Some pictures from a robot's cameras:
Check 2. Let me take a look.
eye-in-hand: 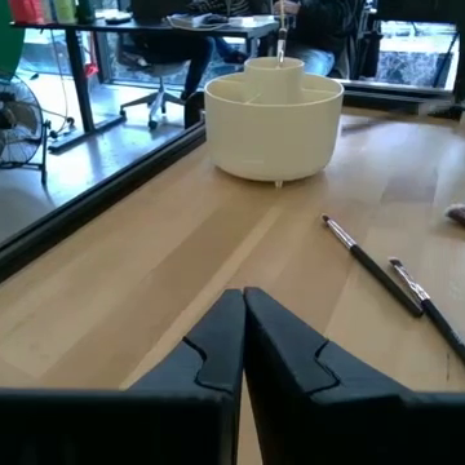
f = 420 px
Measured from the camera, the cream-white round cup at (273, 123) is 40.6 cm away.
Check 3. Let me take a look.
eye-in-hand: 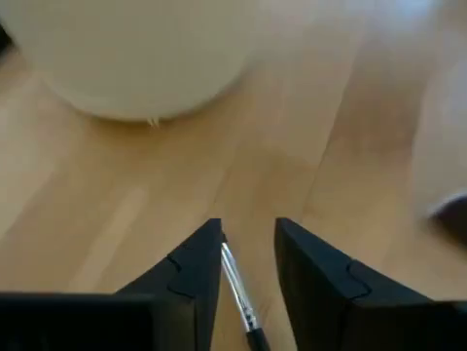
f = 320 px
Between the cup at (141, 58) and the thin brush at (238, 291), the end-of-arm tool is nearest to the thin brush.
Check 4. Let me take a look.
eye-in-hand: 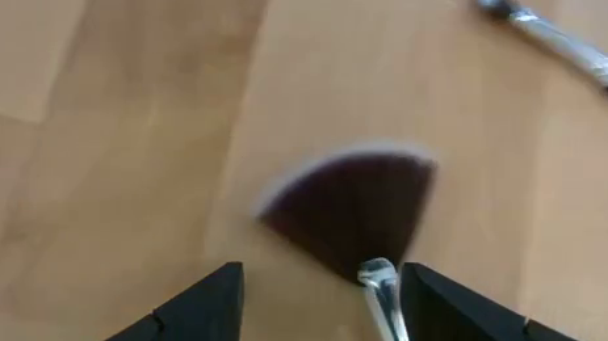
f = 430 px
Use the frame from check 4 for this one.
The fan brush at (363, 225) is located 2.2 cm from the end effector's fingertips.
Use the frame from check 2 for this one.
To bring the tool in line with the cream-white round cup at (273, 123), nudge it right.
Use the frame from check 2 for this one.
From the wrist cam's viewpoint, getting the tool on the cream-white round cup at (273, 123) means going up.
